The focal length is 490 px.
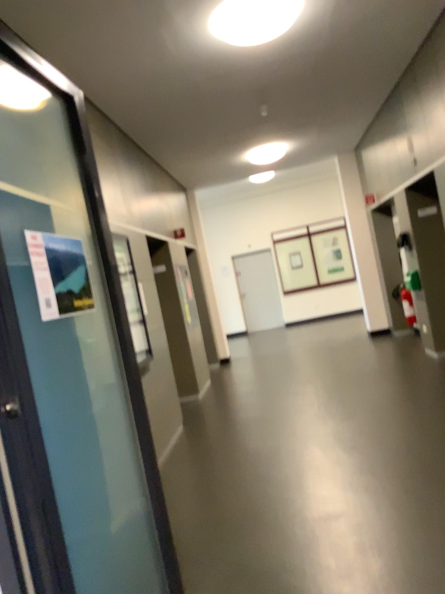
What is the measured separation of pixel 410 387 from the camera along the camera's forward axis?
4.84 metres

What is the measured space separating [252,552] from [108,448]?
107 centimetres

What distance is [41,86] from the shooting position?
77.5 inches

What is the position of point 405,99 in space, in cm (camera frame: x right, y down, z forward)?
(183, -196, 492)

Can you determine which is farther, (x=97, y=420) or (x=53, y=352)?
(x=97, y=420)

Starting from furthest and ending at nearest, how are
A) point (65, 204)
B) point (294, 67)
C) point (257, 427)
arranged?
point (257, 427) → point (294, 67) → point (65, 204)

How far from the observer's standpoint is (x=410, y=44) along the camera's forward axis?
13.6 feet

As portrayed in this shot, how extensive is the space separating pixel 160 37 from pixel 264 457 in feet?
10.2

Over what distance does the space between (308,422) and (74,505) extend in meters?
3.18

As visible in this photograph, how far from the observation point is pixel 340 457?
3.55 meters

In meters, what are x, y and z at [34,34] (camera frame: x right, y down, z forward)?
(-1.13, -1.56, 2.94)

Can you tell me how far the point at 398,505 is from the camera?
273cm

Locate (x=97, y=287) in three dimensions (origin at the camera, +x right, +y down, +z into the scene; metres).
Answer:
(-0.53, -0.03, 2.05)

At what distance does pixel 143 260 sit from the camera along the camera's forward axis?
4762 millimetres

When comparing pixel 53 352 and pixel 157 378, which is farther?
pixel 157 378

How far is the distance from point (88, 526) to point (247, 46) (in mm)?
3335

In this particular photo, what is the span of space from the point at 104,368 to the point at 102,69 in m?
2.53

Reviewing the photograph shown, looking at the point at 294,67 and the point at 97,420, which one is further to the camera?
the point at 294,67

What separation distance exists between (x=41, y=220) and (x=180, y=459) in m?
2.96

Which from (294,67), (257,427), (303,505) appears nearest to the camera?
(303,505)

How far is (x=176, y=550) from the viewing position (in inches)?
107

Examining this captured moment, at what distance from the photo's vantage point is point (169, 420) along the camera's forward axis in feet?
15.1

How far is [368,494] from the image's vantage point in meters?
2.92
